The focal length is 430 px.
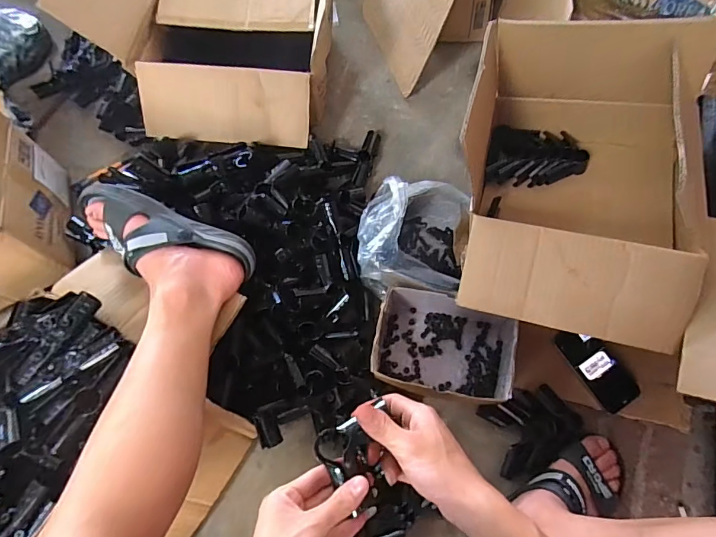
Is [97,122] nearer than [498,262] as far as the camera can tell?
No

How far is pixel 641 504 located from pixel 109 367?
30.69 inches

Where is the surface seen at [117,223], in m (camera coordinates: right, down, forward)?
(-0.336, -0.063, 0.643)

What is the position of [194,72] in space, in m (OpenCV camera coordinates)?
(-0.297, -0.361, 0.823)

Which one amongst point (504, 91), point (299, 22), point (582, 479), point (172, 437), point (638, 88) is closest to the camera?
point (172, 437)

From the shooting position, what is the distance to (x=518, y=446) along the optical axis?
0.64 metres

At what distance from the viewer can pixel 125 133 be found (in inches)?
37.22

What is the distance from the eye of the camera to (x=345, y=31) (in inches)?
41.38

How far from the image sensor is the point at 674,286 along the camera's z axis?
0.53 m

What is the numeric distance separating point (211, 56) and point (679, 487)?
1247 millimetres

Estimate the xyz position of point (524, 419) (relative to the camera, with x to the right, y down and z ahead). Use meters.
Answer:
(0.261, 0.236, 0.649)

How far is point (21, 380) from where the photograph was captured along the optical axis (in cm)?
59.7

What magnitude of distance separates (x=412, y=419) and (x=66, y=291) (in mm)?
554

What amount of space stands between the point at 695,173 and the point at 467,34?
1.922ft

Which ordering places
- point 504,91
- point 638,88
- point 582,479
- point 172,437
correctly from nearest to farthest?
point 172,437
point 582,479
point 638,88
point 504,91

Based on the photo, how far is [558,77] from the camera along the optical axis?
730 mm

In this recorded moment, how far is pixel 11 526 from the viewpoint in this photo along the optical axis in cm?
53.0

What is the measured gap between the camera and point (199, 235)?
0.64m

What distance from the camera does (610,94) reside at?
0.69 metres

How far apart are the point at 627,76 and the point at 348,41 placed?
0.64 metres

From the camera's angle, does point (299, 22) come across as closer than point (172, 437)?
No

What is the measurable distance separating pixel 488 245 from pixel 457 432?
30.2 cm
